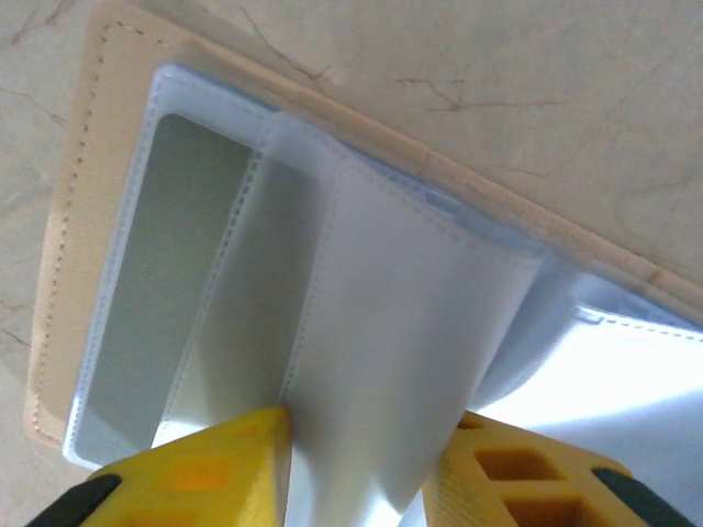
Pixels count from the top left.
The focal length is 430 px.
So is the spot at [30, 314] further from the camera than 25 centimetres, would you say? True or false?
False
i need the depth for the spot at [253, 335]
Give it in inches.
3.4 inches
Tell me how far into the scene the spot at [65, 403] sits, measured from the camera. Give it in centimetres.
11.0 centimetres
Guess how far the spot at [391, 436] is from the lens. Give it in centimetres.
7.0 centimetres
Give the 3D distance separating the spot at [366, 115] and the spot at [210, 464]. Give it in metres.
0.064 metres
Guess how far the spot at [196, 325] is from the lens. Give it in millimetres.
90 millimetres
